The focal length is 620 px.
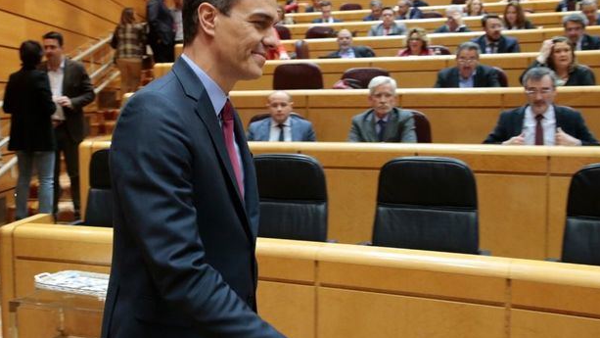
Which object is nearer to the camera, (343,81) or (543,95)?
(543,95)

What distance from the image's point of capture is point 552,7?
271 inches

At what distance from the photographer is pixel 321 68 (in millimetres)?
4332

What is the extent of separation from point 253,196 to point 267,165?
134 centimetres

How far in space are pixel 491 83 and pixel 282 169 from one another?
1869 mm

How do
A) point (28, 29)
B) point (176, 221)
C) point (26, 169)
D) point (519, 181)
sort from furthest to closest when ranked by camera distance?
point (28, 29)
point (26, 169)
point (519, 181)
point (176, 221)

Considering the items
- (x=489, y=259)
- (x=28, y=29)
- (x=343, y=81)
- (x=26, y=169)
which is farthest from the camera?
(x=28, y=29)

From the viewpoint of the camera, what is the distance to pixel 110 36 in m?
6.22

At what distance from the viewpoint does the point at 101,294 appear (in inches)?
63.2

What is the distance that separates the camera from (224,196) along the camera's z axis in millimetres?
678

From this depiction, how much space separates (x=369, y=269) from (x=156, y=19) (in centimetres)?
458

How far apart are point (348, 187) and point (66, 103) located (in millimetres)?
1767

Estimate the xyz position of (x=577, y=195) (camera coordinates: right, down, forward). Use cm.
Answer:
(80, 8, 176)

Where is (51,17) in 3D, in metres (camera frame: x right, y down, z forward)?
(-2.01, -1.22, 5.03)

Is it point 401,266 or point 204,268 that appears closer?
point 204,268

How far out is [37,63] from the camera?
315cm

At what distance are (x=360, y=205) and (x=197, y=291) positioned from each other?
6.24 ft

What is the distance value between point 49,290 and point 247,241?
1184 millimetres

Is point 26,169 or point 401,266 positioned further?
point 26,169

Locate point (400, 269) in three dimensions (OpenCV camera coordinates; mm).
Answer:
(235, 235, 1425)

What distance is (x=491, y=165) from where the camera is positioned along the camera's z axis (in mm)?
2273

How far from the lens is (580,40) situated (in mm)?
4252

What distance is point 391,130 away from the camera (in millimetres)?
2814
